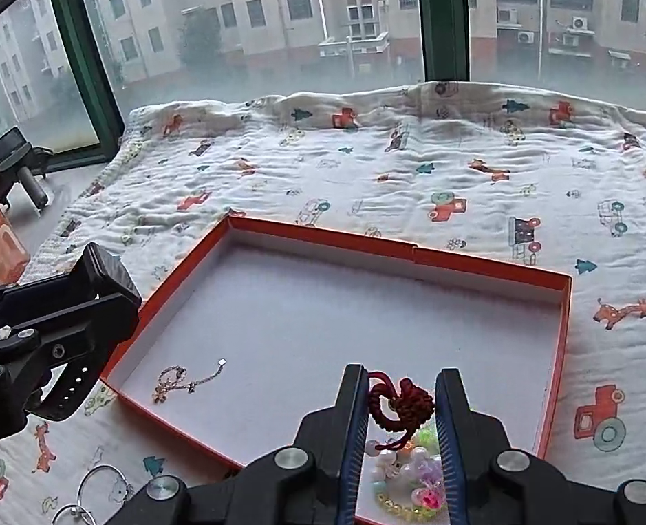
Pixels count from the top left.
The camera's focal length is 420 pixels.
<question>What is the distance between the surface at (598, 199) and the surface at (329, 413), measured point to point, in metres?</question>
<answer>0.37</answer>
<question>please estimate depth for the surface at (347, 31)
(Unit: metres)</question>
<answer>0.51</answer>
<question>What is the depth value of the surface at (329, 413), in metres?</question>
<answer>0.10</answer>
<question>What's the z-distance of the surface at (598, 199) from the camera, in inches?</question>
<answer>13</answer>
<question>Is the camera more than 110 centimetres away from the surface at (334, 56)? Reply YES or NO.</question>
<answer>NO.</answer>
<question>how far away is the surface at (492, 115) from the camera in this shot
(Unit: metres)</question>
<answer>0.46</answer>
